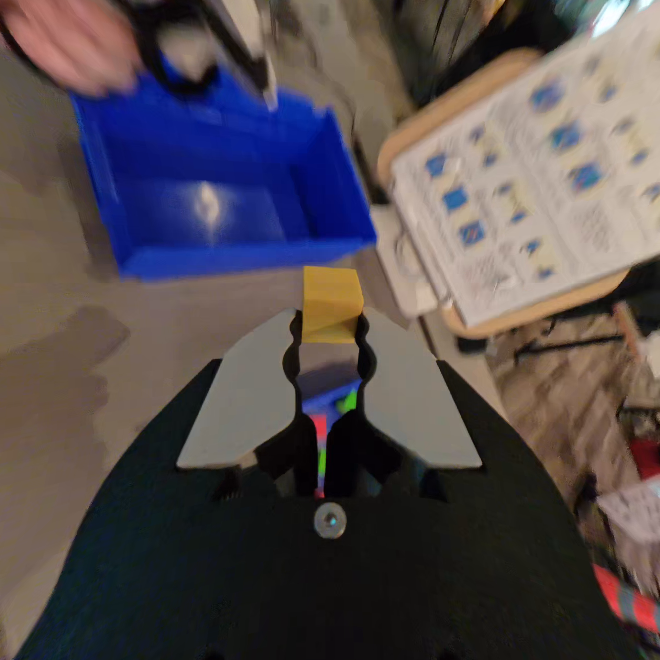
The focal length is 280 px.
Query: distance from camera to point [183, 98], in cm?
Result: 17.4cm
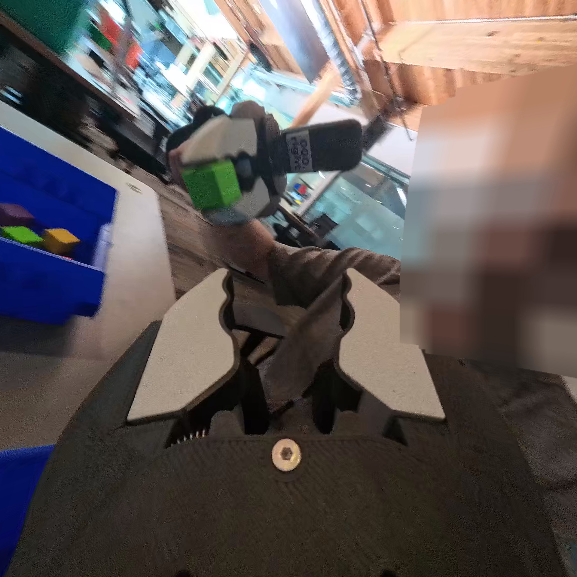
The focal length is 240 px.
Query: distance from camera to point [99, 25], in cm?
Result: 260.1cm
